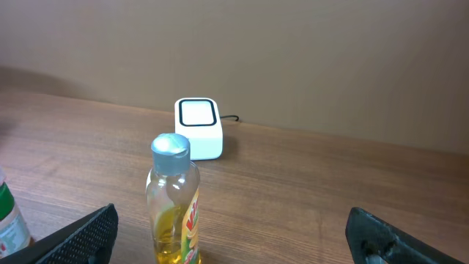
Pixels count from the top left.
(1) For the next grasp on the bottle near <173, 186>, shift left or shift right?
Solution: left
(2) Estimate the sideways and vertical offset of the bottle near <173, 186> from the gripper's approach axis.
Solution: 4.9 cm to the left, 5.1 cm down
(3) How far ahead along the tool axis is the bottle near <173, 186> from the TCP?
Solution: approx. 8.6 cm
